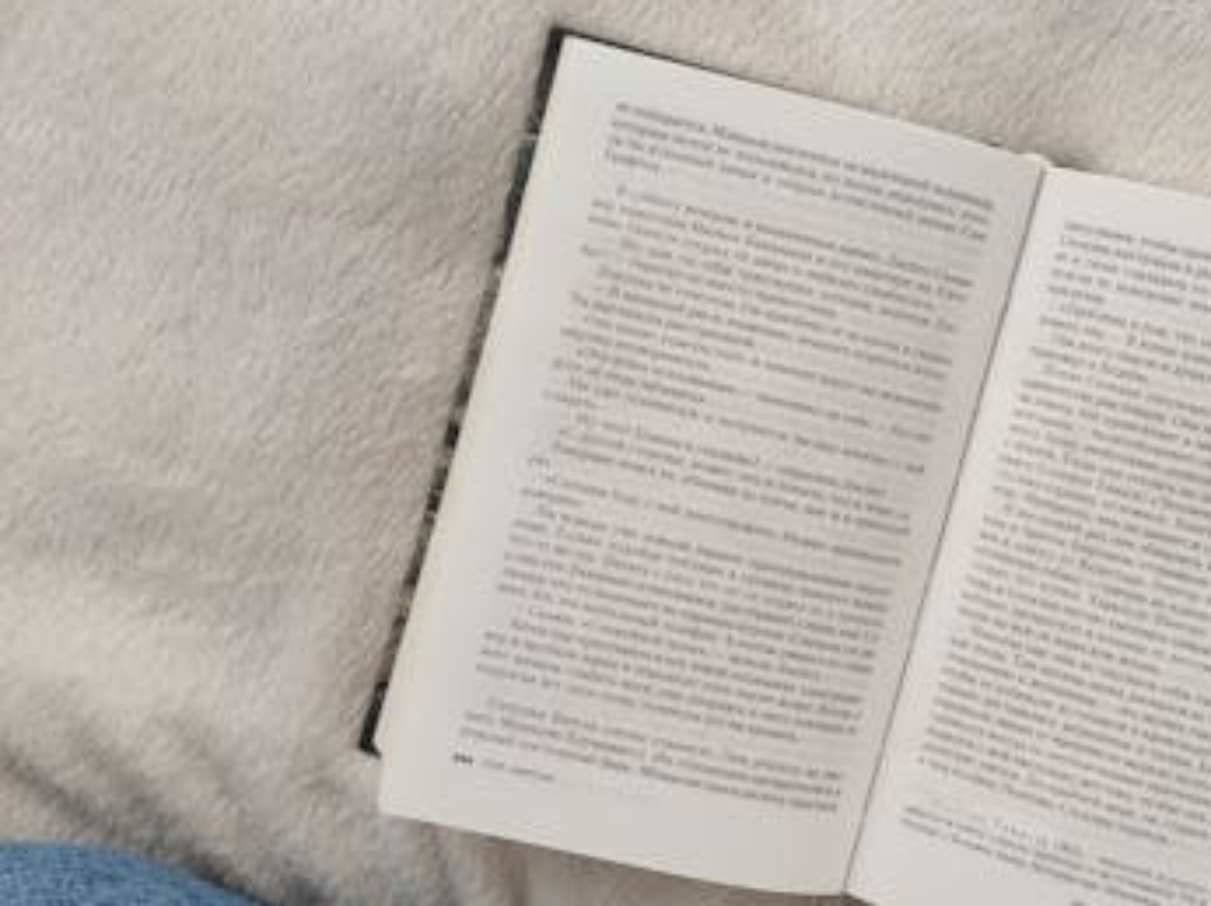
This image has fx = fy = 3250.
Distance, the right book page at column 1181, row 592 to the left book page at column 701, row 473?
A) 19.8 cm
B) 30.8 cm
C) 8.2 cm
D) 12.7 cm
D)
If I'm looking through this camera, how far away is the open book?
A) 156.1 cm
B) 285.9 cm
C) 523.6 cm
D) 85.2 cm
D)
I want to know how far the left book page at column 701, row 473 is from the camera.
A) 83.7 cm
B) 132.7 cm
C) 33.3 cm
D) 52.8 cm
A)
